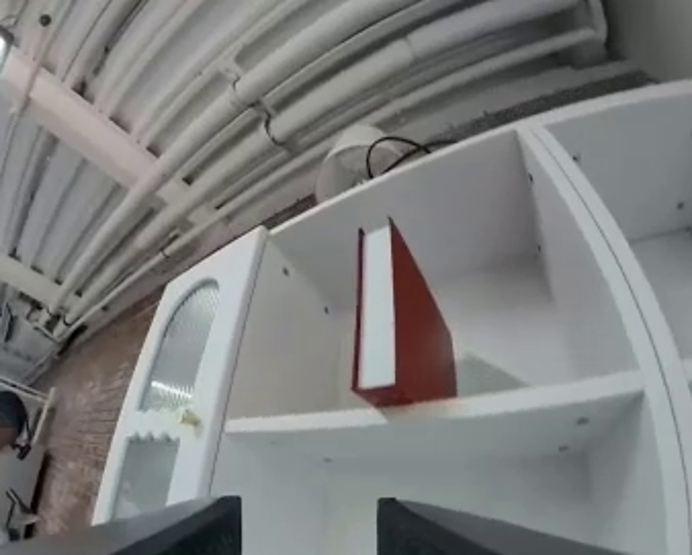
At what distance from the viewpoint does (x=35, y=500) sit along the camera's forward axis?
1.192m

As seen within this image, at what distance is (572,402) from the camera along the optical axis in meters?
0.172

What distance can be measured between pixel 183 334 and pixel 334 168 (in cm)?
46.4

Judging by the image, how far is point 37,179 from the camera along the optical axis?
144.2cm

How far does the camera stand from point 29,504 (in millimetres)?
1187

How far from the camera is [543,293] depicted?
0.468 metres

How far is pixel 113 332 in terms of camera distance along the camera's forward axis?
5.824 feet

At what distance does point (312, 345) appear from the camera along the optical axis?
528mm

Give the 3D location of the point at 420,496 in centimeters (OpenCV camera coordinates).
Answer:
(11.5, 29.8, 36.2)

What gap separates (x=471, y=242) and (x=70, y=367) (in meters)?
3.254

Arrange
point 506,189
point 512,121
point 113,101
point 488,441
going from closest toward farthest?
point 488,441 < point 506,189 < point 512,121 < point 113,101

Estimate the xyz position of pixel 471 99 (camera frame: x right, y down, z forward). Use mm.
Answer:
(418, -598, 988)

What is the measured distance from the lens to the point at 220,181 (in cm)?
111.3

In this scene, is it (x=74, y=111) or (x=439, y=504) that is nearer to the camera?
(x=439, y=504)

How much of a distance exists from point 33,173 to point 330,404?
2.297 meters

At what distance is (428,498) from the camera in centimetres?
35.6

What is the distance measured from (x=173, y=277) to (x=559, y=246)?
69.50 inches

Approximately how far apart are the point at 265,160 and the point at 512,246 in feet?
2.884

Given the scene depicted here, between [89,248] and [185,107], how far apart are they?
90.4 cm

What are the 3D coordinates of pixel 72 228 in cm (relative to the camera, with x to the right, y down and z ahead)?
(-192.0, -46.2, 177.0)

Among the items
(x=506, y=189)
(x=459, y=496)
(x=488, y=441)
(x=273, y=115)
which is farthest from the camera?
(x=273, y=115)

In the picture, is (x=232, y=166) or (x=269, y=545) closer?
(x=269, y=545)
